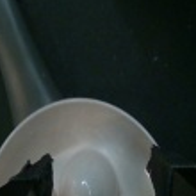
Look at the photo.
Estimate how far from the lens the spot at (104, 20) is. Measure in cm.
22.5 cm
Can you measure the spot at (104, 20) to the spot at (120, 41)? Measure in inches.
0.7 in
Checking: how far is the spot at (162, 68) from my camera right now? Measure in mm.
218 mm
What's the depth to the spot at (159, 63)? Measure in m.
0.218 m
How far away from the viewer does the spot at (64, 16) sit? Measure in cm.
22.8 cm
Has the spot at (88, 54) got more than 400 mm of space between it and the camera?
No
